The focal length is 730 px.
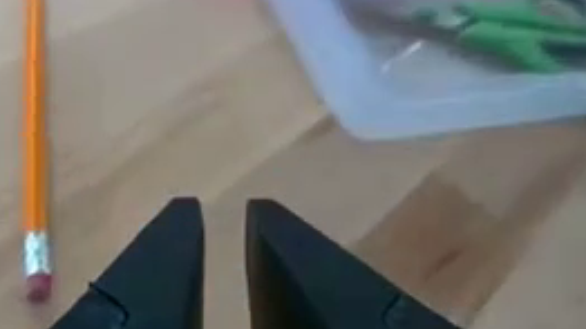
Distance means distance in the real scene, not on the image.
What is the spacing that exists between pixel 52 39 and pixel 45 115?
0.041 meters

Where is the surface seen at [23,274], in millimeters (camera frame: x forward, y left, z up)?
(205, 79, -32)

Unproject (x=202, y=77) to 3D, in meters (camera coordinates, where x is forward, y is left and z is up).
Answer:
(0.286, 0.037, 0.035)

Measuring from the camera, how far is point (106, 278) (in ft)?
0.251

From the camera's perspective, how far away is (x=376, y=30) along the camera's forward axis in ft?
1.141

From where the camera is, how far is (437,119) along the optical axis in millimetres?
308

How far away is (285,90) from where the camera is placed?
0.978 feet

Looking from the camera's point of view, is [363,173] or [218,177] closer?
[218,177]

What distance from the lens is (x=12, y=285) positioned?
7.91 inches

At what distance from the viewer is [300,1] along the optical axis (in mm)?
305

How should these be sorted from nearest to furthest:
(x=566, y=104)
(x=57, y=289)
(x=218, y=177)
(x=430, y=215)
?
(x=57, y=289) → (x=218, y=177) → (x=430, y=215) → (x=566, y=104)

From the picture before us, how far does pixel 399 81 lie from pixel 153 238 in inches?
9.93

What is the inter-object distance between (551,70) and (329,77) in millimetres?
123

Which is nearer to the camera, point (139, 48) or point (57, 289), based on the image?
point (57, 289)

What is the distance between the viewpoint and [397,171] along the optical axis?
0.290 metres

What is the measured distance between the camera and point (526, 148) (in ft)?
1.081

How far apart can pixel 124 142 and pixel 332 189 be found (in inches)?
3.05

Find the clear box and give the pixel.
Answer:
[497, 39]

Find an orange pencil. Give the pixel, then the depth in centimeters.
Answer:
[32,106], 24.1 centimeters
